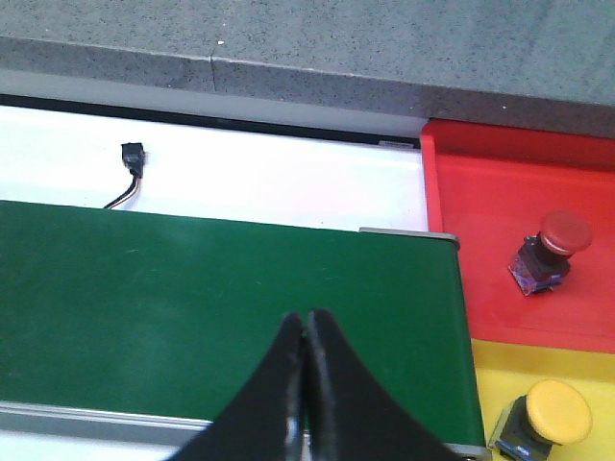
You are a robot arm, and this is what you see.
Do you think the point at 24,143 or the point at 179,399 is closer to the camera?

the point at 179,399

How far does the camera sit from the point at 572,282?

16.9 inches

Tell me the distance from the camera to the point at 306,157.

20.2 inches

